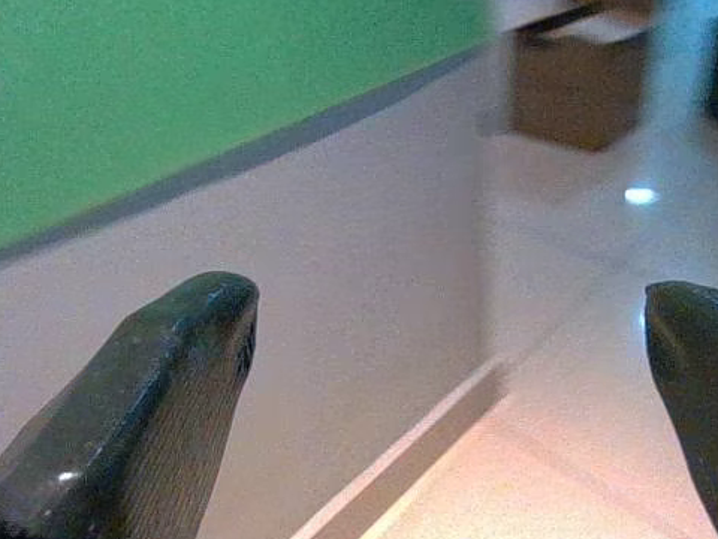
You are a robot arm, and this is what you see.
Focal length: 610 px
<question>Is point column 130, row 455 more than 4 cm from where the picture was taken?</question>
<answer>Yes</answer>
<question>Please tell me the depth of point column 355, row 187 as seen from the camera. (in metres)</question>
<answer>Estimated at 0.606 m.</answer>
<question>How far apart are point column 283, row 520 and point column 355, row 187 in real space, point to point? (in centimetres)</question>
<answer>It comes to 43.4 cm.</answer>
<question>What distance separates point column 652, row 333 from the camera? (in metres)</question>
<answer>0.098 m or so.</answer>
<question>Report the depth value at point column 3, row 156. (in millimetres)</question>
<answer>Maybe 374 mm.</answer>
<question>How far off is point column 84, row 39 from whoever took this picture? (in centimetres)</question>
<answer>Maybe 37.7 cm.</answer>
